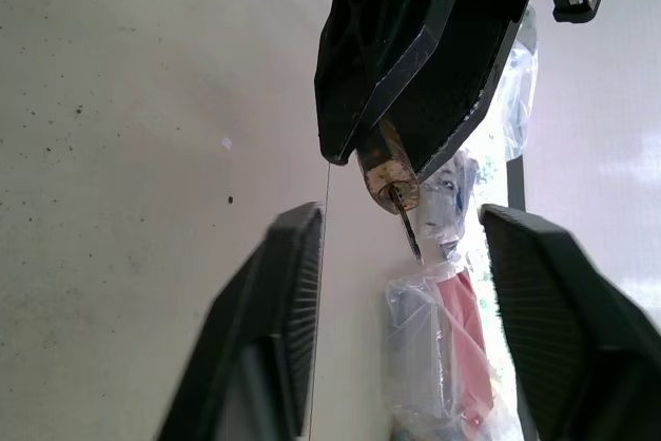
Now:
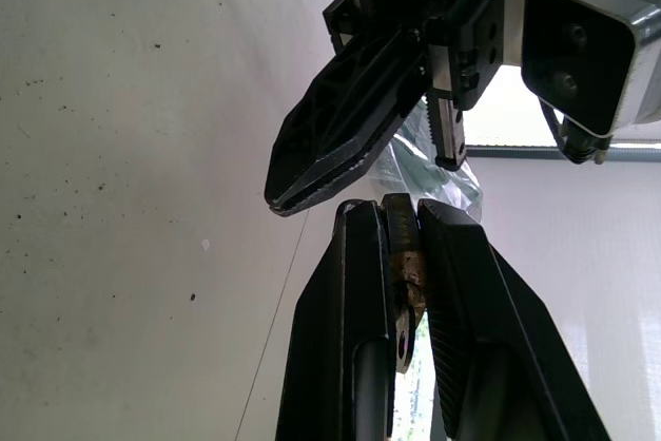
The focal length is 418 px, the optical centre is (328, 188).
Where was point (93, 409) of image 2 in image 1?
[163, 325]
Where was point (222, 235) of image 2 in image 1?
[242, 128]
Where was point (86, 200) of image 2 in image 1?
[69, 129]
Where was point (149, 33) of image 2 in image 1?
out of view
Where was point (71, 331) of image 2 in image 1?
[109, 263]
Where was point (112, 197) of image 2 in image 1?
[98, 118]
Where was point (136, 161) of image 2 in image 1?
[111, 71]
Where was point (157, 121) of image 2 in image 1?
[118, 18]
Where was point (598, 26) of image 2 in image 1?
out of view
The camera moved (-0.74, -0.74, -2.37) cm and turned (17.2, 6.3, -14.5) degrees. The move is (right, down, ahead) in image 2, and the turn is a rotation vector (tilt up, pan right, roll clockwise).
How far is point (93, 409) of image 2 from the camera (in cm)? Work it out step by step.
Match in image 1: (163, 325)
Lens distortion: small
Corrected for the turn = (163, 325) rotated by (-17.2, -6.3, 14.5) degrees = (23, 431)
Disparity in x = 23 − 93 = -70 px
Pixels from centre = 23 − 328 = -305 px
Depth = (focal length × move right − pixels from centre × move ahead) ÷ disparity = (418 × (-0.74) − (-305) × (-2.37)) ÷ (-70) = (-309.32 − 722.85) ÷ (-70) = -1032.17 ÷ (-70) = 14.7 cm
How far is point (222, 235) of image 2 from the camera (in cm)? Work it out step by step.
Match in image 1: (242, 128)
Lens distortion: small
Corrected for the turn = (242, 128) rotated by (-17.2, -6.3, 14.5) degrees = (196, 227)
Disparity in x = 196 − 222 = -26 px
Pixels from centre = 196 − 328 = -132 px
Depth = (focal length × move right − pixels from centre × move ahead) ÷ disparity = (418 × (-0.74) − (-132) × (-2.37)) ÷ (-26) = (-309.32 − 312.84) ÷ (-26) = -622.16 ÷ (-26) = 23.9 cm
